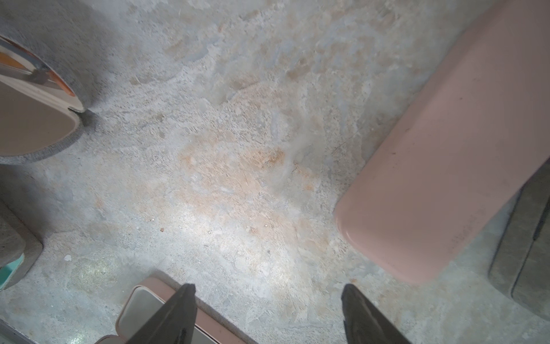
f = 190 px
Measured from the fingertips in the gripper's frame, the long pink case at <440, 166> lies 0.103 m right, 0.043 m up and 0.045 m forward.
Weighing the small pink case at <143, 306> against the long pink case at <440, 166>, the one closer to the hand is the long pink case.
